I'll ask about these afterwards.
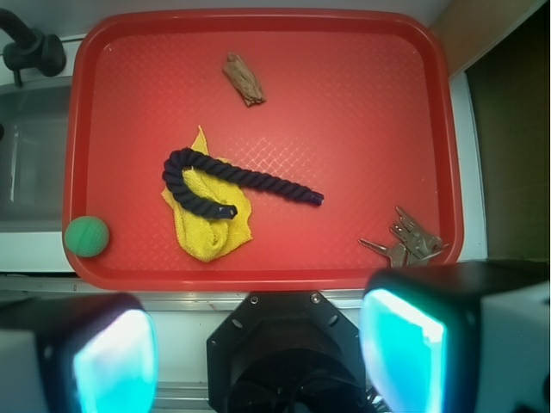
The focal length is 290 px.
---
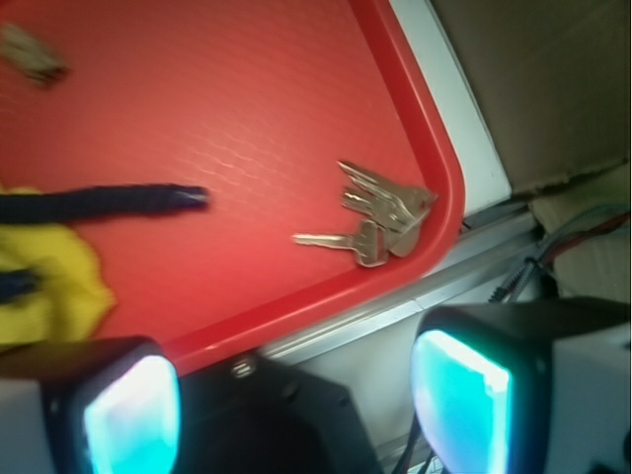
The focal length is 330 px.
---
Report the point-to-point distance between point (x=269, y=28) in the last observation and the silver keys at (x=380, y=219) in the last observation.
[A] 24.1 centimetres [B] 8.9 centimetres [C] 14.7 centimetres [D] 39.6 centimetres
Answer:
C
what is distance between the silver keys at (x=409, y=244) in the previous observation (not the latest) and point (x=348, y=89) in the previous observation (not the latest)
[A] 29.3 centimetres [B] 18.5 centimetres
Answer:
B
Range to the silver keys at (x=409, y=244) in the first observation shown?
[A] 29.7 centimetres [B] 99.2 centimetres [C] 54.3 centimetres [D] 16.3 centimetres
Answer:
A
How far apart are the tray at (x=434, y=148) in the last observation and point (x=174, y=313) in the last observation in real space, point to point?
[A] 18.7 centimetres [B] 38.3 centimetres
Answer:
A
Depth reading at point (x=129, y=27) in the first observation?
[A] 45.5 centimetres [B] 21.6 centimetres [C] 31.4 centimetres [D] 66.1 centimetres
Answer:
C
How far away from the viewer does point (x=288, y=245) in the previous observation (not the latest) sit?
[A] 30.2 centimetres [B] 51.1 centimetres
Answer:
A
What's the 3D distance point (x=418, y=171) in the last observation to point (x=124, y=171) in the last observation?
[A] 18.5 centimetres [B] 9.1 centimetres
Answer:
A
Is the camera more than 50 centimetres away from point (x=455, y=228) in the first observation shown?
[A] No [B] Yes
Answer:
A
